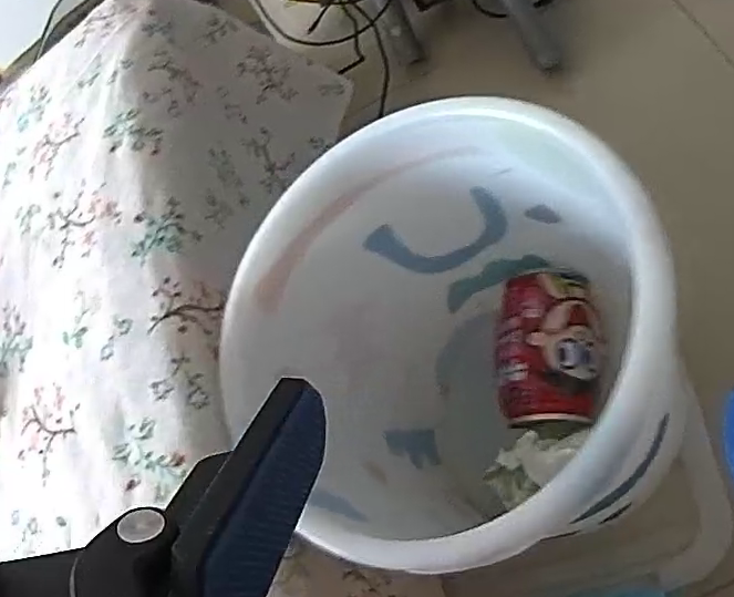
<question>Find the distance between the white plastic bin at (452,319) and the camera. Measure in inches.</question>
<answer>Estimated at 16.4 in.</answer>
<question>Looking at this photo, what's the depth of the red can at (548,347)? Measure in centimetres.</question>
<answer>I'd estimate 37.1 cm.</answer>
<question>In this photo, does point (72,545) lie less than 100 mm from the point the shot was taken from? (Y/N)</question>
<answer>N</answer>
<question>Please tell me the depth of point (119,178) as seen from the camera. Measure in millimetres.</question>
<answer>That's 364 mm.</answer>
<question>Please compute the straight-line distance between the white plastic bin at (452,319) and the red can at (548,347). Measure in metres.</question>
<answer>That's roughly 0.068 m.</answer>
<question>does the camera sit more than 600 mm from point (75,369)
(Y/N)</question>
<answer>N</answer>
